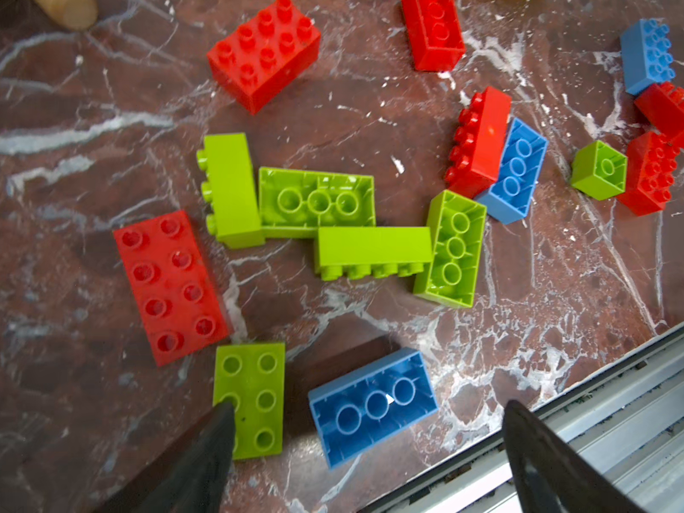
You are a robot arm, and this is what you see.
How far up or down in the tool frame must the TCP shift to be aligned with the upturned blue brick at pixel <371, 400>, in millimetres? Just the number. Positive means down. 50
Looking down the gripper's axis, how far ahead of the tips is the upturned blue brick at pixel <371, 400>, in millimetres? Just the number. 47
